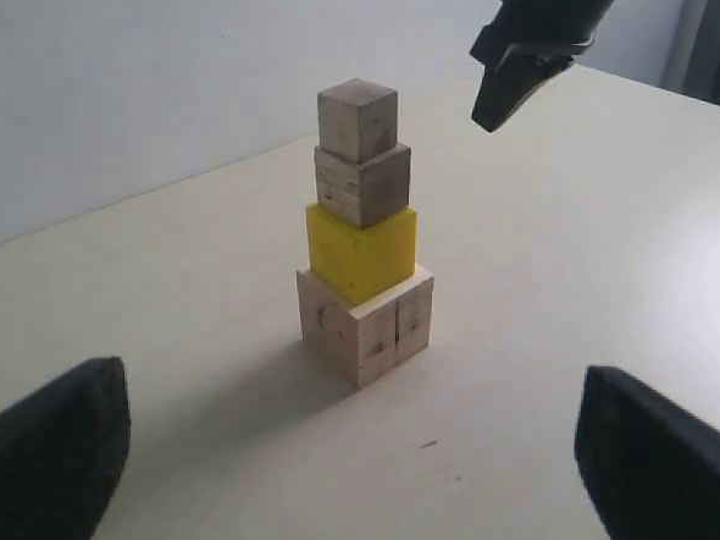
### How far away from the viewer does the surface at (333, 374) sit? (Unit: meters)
Maybe 0.498 meters.

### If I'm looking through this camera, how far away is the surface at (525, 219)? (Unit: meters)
I'd say 0.669 meters.

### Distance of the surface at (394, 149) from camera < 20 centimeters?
No

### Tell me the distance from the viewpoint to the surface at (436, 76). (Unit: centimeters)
95.2 centimeters from the camera.

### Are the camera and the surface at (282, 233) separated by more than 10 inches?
Yes

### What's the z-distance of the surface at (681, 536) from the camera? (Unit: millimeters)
Close to 89 millimeters.

